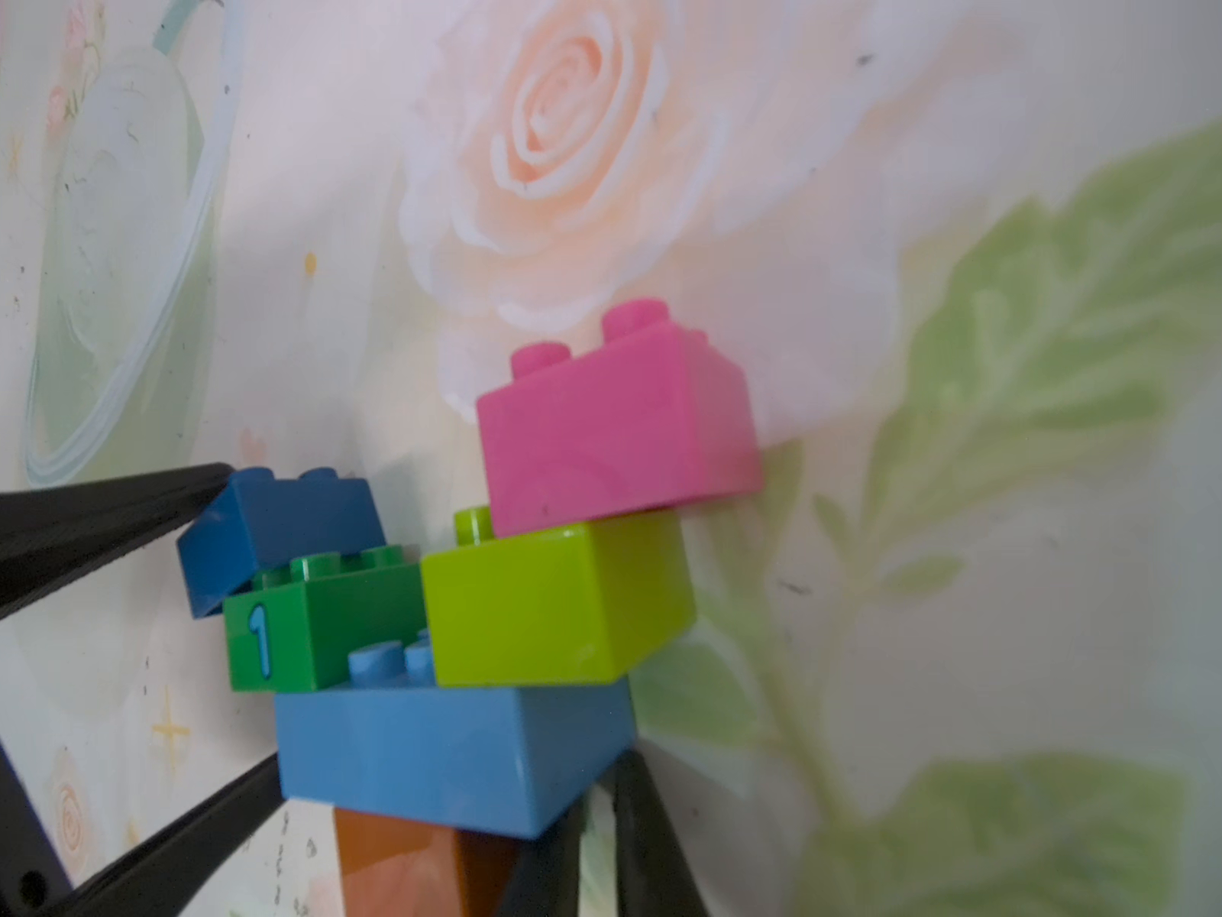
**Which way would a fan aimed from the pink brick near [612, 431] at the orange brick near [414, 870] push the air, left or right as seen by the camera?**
left

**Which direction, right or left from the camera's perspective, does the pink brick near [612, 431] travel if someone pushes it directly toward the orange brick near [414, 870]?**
left

